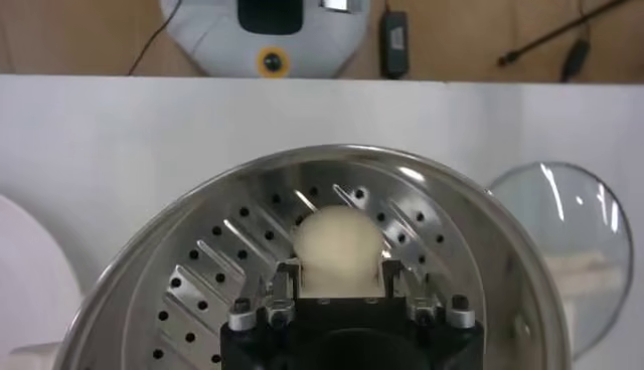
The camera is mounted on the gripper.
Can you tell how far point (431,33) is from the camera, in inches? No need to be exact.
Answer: Around 48 in
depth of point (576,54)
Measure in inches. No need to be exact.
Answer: Around 53 in
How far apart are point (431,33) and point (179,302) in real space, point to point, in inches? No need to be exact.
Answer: Around 50 in
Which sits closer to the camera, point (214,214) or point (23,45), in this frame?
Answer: Point (214,214)
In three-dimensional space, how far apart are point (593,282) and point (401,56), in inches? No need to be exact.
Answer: Around 38 in
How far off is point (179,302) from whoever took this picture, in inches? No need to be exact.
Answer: Around 9 in
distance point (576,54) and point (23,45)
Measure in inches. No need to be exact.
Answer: Around 77 in
